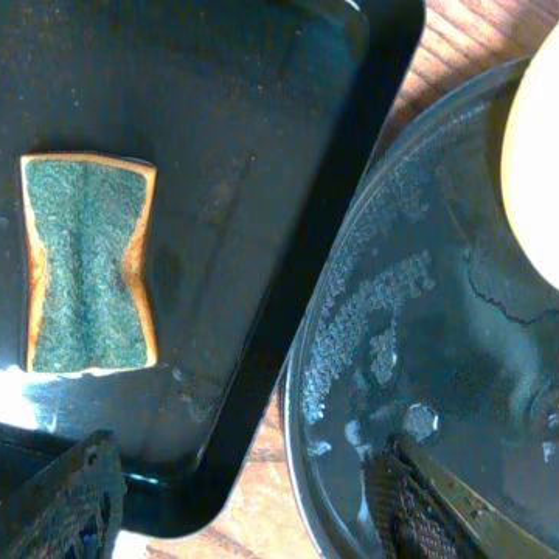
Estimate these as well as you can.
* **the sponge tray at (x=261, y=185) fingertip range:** 7 inches.
